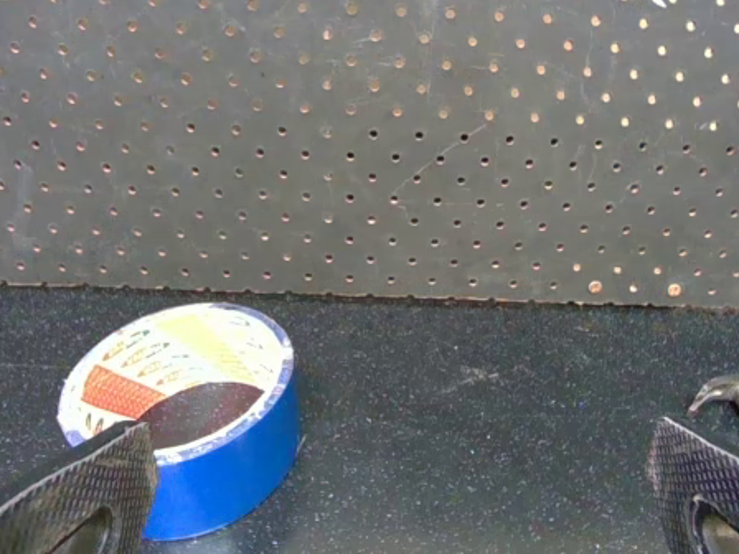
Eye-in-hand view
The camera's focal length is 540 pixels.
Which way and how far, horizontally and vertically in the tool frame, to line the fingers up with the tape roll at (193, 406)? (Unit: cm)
You'd move 10.7 centimetres left and 11.8 centimetres down.

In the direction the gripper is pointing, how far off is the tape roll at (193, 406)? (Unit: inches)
Roughly 5.0 inches.

